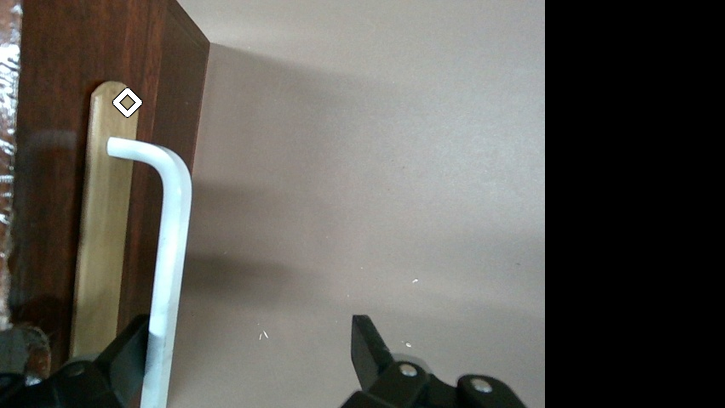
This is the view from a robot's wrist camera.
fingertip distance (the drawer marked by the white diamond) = 0.12 m
